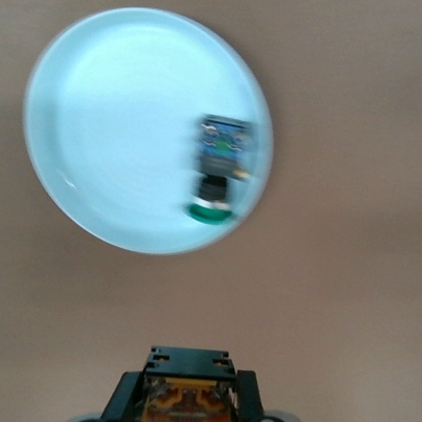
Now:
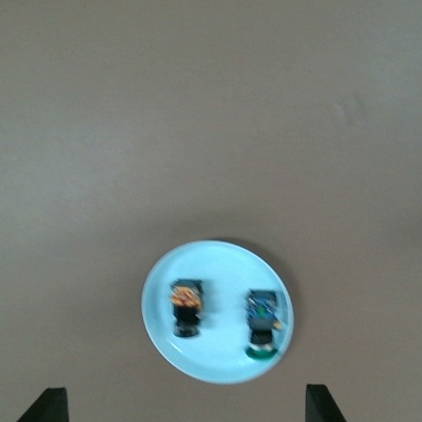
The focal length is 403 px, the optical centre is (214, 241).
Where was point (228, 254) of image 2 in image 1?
[180, 47]
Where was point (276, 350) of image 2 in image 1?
[229, 213]
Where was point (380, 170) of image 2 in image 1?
out of view
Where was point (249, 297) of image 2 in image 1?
[204, 124]
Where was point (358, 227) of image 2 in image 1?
[395, 27]
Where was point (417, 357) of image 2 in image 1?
[418, 239]
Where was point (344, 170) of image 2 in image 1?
out of view
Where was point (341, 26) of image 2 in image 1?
out of view
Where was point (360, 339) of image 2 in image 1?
[351, 208]
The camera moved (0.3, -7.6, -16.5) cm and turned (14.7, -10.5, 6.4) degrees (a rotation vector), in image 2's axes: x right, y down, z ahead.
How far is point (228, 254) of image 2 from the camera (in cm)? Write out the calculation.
In image 1: (180, 47)
Lens distortion: small
With the camera's turn undone = (180, 47) rotated by (-14.7, 10.5, -6.4) degrees = (240, 163)
Parallax in y = 163 - 254 = -91 px
Pixels from centre = 163 - 241 = -78 px
Depth = (focal length * move down - pixels from centre * move ahead) / parallax = (403 * (-7.6) - (-78) * (-16.5)) / (-91) = (-3062.8 - 1287) / (-91) = -4349.8 / (-91) = 47.8 cm
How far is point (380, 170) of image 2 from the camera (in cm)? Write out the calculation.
In image 1: out of view, so can't triangulate
Estimated depth ~ 42.4 cm
